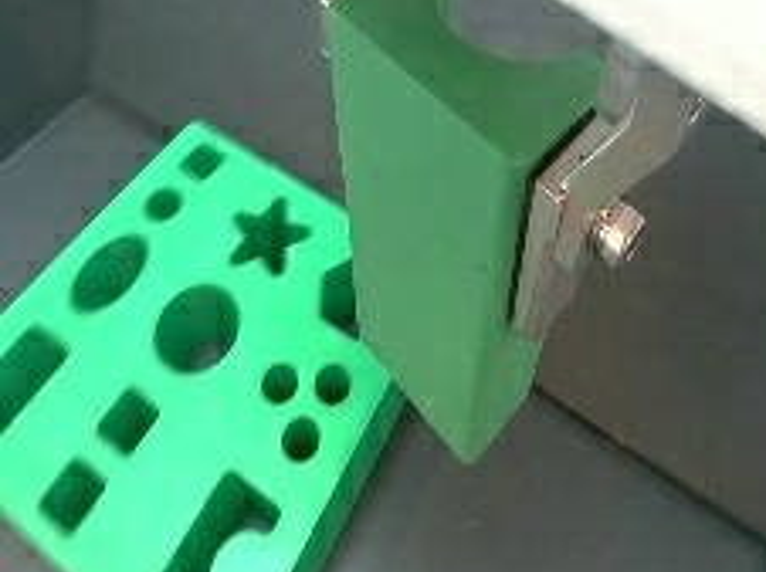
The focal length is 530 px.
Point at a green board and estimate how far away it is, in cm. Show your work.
Position in the image: (194, 414)
Edge pixels: (61, 258), (340, 525)
Apparent size = √((340 − 61)² + (525 − 258)²) = 386 px
Real size ≈ 23.0 cm
Depth = focal length × real size ÷ apparent size = 530 × 23.0 ÷ 386 = 31.6 cm
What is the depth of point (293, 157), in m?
0.427
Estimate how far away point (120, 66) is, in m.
0.482
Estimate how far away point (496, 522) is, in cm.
33.4
